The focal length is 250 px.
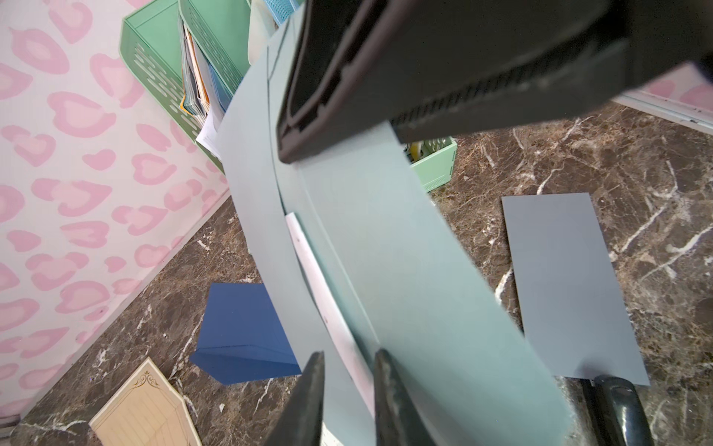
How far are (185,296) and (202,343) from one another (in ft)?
0.318

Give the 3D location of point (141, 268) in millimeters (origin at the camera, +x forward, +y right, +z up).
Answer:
(510, -424, -87)

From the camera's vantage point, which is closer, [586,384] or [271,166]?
[271,166]

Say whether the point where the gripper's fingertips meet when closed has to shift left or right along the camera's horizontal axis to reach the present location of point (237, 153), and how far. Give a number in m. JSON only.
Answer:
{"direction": "left", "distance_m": 0.066}

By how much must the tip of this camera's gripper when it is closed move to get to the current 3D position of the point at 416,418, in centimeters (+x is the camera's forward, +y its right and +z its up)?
(-3.1, 1.7, 0.3)

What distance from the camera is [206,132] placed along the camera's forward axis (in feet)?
0.679

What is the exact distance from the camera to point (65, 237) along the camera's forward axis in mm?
396

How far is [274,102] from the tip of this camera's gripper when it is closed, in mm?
107

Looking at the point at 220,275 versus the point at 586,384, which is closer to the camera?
the point at 586,384

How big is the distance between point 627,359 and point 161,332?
683 mm

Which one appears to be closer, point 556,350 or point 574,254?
point 556,350

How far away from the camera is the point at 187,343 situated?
43.5 centimetres

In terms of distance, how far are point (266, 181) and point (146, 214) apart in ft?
1.554

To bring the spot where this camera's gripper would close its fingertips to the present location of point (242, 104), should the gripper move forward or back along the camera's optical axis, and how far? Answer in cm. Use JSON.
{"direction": "forward", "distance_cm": 3.8}

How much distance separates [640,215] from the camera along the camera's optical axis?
0.332m

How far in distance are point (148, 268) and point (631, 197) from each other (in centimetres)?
83.5

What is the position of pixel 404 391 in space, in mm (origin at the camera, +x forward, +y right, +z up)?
(73, 16, -46)

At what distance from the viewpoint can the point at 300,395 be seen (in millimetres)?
71

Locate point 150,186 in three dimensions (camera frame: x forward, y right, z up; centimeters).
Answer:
(44.3, -35.2, 6.0)

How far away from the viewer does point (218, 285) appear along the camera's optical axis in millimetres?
459

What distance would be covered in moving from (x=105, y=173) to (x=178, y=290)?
221mm

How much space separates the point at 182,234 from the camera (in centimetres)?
53.2

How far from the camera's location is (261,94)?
0.387ft

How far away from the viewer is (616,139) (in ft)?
1.225

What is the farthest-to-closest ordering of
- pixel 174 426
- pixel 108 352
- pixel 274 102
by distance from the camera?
pixel 108 352, pixel 174 426, pixel 274 102

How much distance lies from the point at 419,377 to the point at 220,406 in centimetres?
43.2

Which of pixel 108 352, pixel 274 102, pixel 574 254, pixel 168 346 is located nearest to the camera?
pixel 274 102
